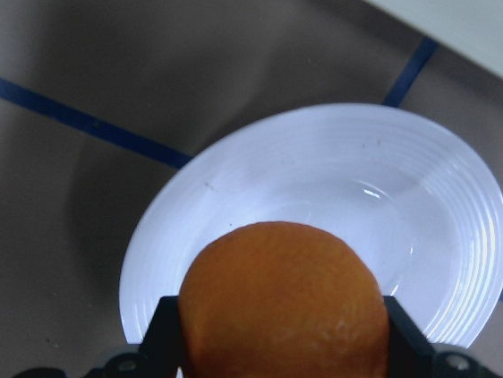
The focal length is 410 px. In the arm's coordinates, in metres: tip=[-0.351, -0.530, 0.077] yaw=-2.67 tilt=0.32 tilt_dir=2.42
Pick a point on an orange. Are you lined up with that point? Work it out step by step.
Orange: at (280, 304)
Going straight down, the gripper lands at: (249, 222)
Error right in the picture ≈ -0.002 m
Error up in the picture ≈ 0.025 m (measured in the arm's xy plane; from this camera angle, the point appears below the landing spot)
Picture right, in the arm's axes = (cos(yaw), sin(yaw)) = (cos(-2.67), sin(-2.67)) = (-0.891, -0.454)
Picture up, in the arm's axes = (-sin(yaw), cos(yaw)) = (0.454, -0.891)
Move = error right × picture right + error up × picture up = -0.002 × (-0.891, -0.454) + 0.025 × (0.454, -0.891) = (0.013, -0.021) m
New position = tip + move = (-0.351, -0.530) + (0.013, -0.021) = (-0.338, -0.551) m
Length of the move = √(0.013² + (-0.021)²) = 0.025 m
Lined up (within 0.02 m)? 0.025 ≥ 0.02, so no
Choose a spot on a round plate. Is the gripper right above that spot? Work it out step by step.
Round plate: at (376, 175)
Going straight down, the gripper lands at: (249, 222)
Error right in the picture ≈ 0.070 m
Error up in the picture ≈ 0.024 m
Picture right, in the arm's axes = (cos(yaw), sin(yaw)) = (cos(-2.67), sin(-2.67)) = (-0.891, -0.454)
Picture up, in the arm's axes = (-sin(yaw), cos(yaw)) = (0.454, -0.891)
Move = error right × picture right + error up × picture up = 0.070 × (-0.891, -0.454) + 0.024 × (0.454, -0.891) = (-0.051, -0.053) m
New position = tip + move = (-0.351, -0.530) + (-0.051, -0.053) = (-0.402, -0.583) m
Length of the move = √((-0.051)² + (-0.053)²) = 0.074 m
Lined up (within 0.02 m)? 0.074 ≥ 0.02, so no
